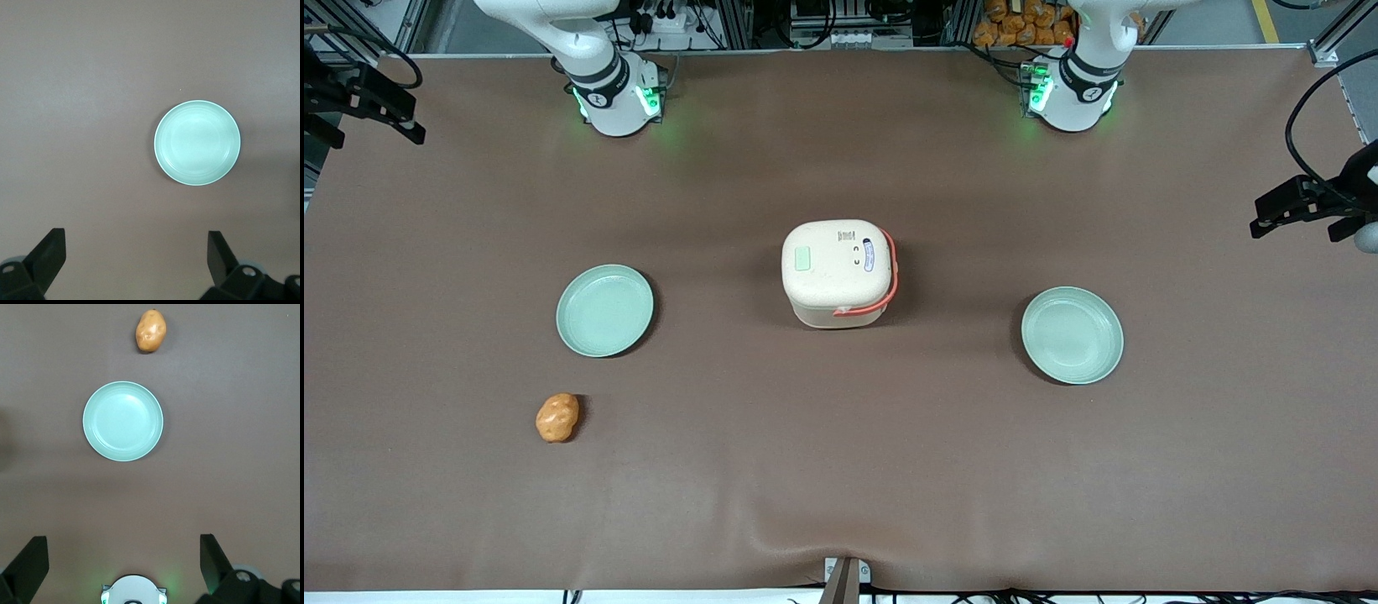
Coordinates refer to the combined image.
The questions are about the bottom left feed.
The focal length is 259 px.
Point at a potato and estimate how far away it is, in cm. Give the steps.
Location: (150, 331)
Endpoints: (141, 350), (160, 312)
Apparent size = sqrt((160 - 141)^2 + (350 - 312)^2) = 42 px
Real size ≈ 9.0 cm
Distance = focal length * real size / apparent size = 259 * 9.0 / 42 = 55.5 cm
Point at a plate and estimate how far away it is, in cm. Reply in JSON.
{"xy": [123, 422], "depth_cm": 63.9}
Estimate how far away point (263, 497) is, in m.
0.68
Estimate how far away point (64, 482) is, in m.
0.67
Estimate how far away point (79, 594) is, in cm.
72.7
